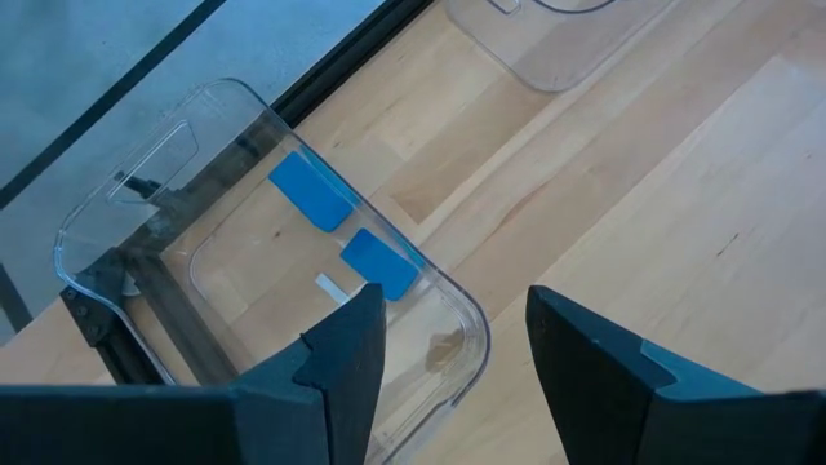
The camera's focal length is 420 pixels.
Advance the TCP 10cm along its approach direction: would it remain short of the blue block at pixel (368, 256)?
yes

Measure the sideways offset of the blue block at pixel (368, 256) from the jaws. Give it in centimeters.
5 left

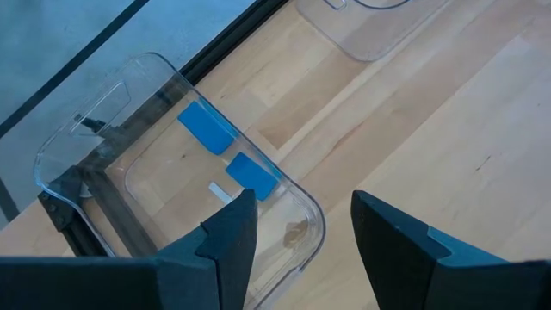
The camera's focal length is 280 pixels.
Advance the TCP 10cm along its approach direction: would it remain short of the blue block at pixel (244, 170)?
yes

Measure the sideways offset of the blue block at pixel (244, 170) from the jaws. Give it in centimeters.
5 left

